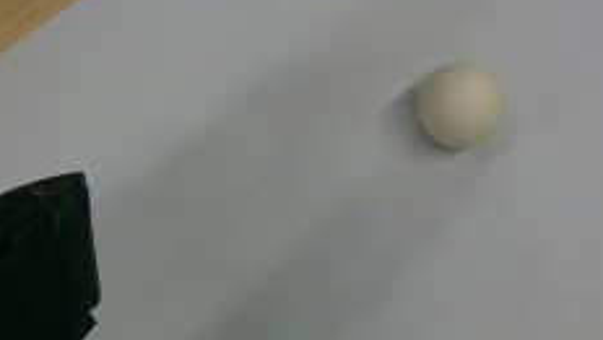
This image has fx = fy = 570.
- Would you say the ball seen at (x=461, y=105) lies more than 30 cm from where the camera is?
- No
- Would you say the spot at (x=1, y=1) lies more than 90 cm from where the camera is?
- No
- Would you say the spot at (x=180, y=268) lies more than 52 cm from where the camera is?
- No
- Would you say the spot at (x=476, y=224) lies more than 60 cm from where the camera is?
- No
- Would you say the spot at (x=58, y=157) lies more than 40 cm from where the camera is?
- No
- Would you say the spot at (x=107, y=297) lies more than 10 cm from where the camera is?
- Yes
